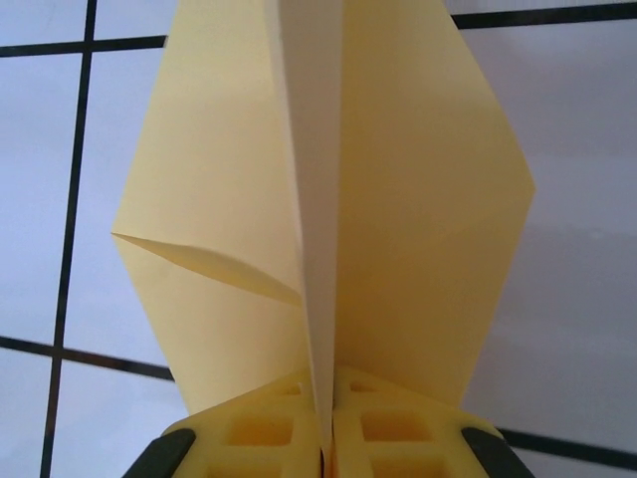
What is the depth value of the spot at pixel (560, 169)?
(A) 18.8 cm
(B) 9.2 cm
(B)
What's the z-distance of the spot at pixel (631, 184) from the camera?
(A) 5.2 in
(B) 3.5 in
(B)
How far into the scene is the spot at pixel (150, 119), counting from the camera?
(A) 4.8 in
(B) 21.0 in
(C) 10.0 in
(A)
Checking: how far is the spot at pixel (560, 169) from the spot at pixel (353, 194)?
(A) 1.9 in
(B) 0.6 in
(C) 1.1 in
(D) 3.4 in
(A)
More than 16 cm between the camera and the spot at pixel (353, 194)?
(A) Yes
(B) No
(B)
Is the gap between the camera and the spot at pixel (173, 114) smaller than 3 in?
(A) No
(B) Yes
(A)
